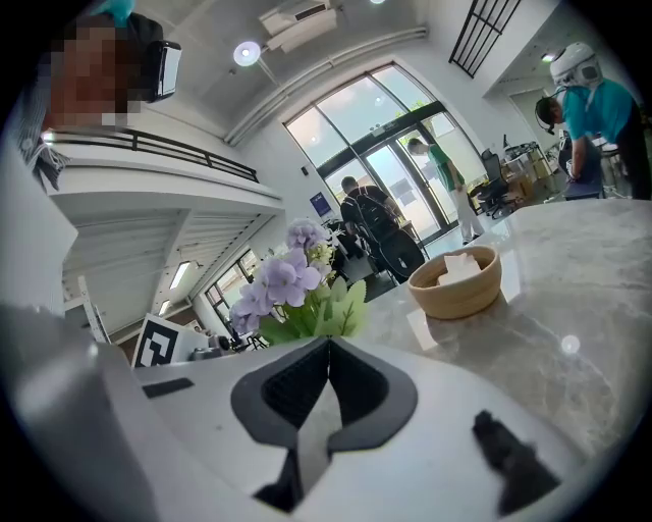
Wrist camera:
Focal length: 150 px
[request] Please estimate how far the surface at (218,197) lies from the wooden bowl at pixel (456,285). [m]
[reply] Around 2.529 m, point to point.
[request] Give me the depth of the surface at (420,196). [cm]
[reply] I'd say 305.7 cm.
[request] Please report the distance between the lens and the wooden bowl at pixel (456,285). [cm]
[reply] It's 25.0 cm away.
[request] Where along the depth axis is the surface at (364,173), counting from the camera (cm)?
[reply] Maybe 321.2 cm.
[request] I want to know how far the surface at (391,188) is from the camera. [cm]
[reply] Depth: 317.0 cm.
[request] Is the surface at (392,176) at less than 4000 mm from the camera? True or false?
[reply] True.
